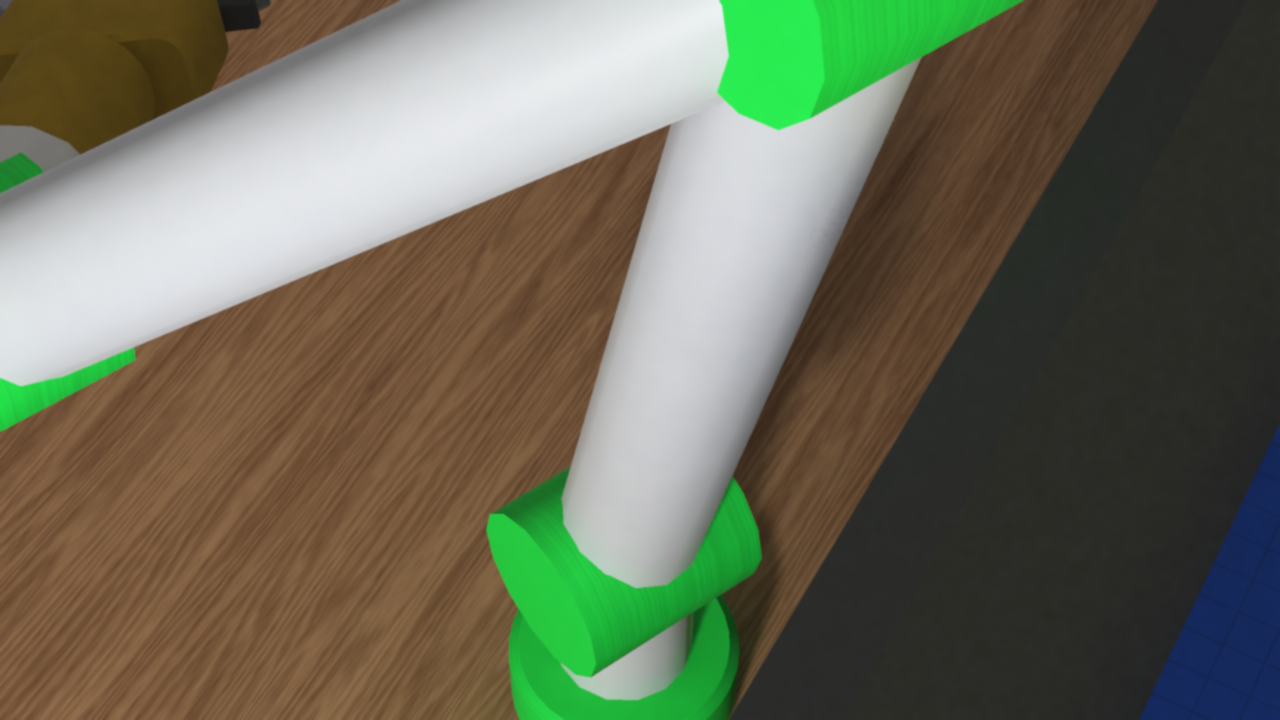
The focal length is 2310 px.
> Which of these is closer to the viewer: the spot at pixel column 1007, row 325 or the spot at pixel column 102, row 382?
When the spot at pixel column 1007, row 325 and the spot at pixel column 102, row 382 are compared by distance to the camera, the closer is the spot at pixel column 1007, row 325.
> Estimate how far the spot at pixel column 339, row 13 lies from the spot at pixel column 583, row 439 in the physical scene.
The distance of the spot at pixel column 583, row 439 from the spot at pixel column 339, row 13 is about 0.475 m.
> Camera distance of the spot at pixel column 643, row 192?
The spot at pixel column 643, row 192 sits 1.113 m from the camera.
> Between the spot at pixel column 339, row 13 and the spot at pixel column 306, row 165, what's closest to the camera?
In the depth comparison of the spot at pixel column 339, row 13 and the spot at pixel column 306, row 165, the closer one is the spot at pixel column 306, row 165.
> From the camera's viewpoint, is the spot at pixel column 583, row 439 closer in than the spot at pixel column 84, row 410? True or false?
true
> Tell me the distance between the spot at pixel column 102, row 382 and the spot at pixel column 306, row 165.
From the spot at pixel column 102, row 382 to the spot at pixel column 306, row 165 it is 0.499 m.
